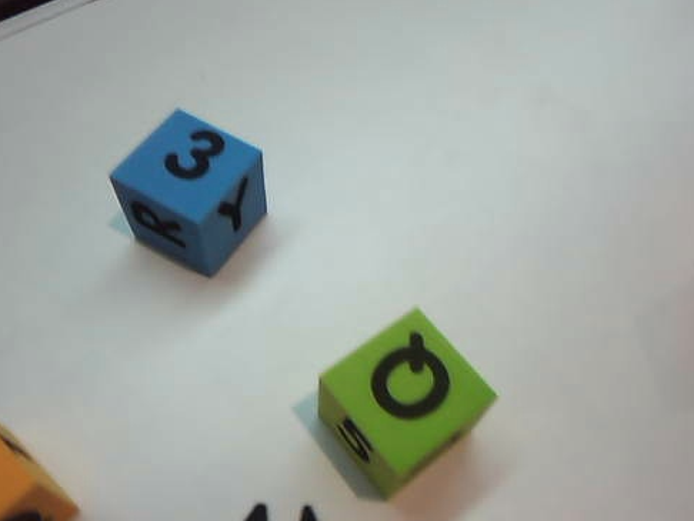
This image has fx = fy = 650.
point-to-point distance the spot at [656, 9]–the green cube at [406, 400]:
14.1 inches
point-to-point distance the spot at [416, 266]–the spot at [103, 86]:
8.5 inches
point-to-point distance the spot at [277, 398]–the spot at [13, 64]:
10.5 inches
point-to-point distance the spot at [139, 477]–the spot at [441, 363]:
5.5 inches
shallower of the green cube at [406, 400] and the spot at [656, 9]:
the green cube at [406, 400]
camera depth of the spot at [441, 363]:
10.1 inches
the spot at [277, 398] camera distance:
11.7 inches
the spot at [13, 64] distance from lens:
15.6 inches
